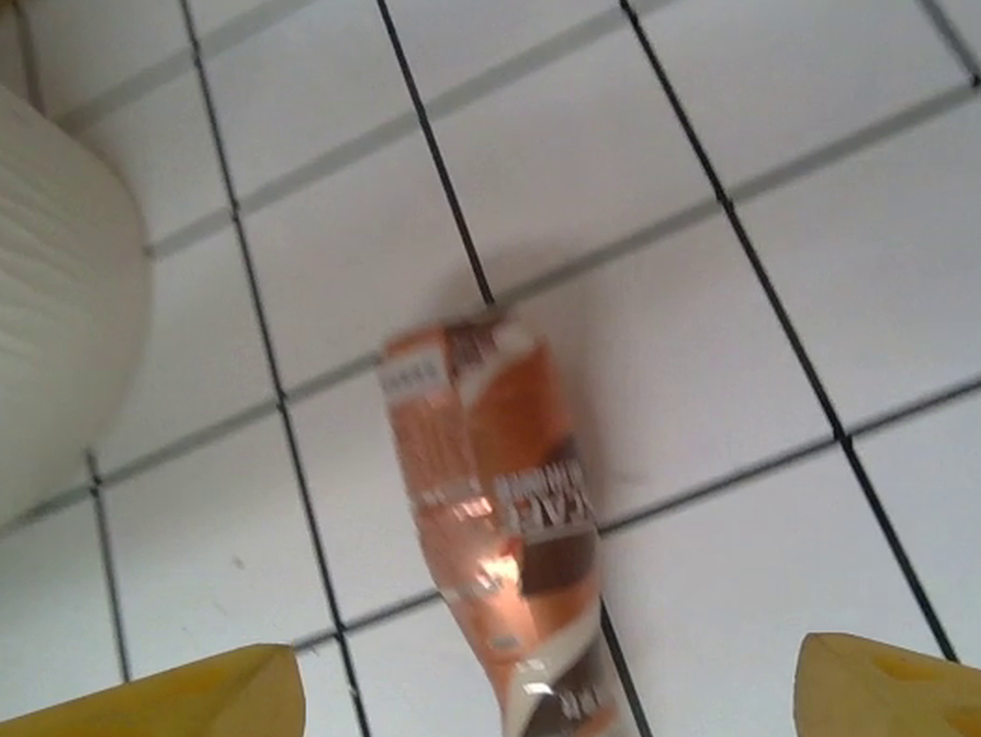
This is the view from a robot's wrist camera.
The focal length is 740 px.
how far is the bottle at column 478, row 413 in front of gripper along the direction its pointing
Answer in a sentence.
To be level with the bottle at column 478, row 413, the gripper must still advance 139mm.
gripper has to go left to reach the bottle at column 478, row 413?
yes
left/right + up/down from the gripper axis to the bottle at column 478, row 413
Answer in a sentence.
Aligning the claw with the bottle at column 478, row 413 in the gripper's frame takes 19mm left and 33mm down.
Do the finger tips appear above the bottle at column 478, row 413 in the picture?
No.
